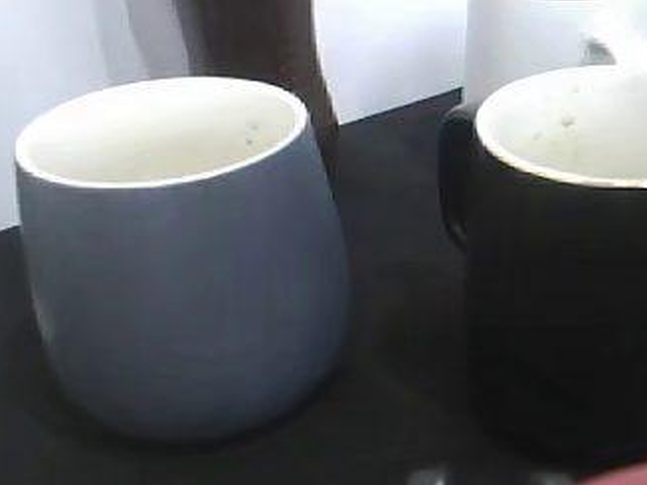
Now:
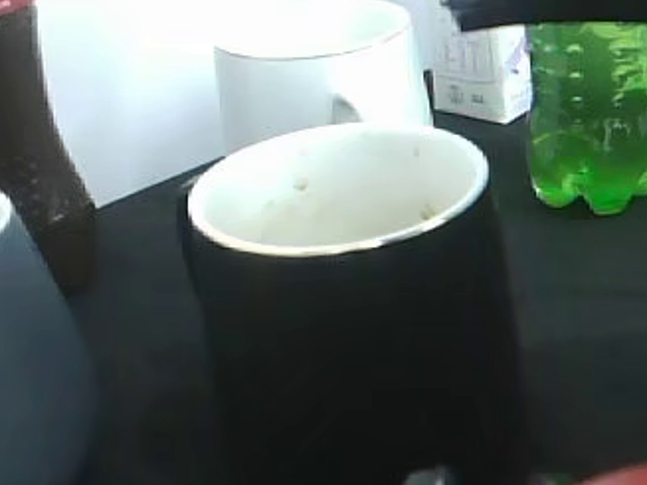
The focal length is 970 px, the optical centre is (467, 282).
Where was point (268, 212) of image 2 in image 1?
[536, 143]
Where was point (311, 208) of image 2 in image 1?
[571, 147]
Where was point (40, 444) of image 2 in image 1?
[305, 336]
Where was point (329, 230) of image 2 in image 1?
[584, 170]
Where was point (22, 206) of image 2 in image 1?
hidden
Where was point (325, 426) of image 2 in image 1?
[582, 358]
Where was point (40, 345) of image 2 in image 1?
[316, 244]
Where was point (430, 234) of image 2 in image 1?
out of view
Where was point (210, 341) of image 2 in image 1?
[475, 261]
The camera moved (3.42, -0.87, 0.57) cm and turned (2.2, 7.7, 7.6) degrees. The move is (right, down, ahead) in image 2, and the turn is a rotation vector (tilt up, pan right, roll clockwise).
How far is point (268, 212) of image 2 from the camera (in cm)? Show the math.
In image 1: (536, 143)
Lens distortion: small
With the camera's turn undone = (536, 143) rotated by (-2.2, -7.7, -7.6) degrees = (389, 181)
Parallax in x = 389 - 268 = 121 px
Pixels from centre = 389 - 467 = -78 px
Depth = (focal length * move right - pixels from centre * move ahead) / parallax = (970 * 3.42 - (-78) * 0.57) / 121 = (3317.4 - (-44.46)) / 121 = 3361.86 / 121 = 27.8 cm
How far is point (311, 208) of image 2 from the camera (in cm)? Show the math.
In image 1: (571, 147)
Lens distortion: small
With the camera's turn undone = (571, 147) rotated by (-2.2, -7.7, -7.6) degrees = (424, 181)
Parallax in x = 424 - 311 = 113 px
Pixels from centre = 424 - 467 = -43 px
Depth = (focal length * move right - pixels from centre * move ahead) / parallax = (970 * 3.42 - (-43) * 0.57) / 113 = (3317.4 - (-24.51)) / 113 = 3341.91 / 113 = 29.6 cm
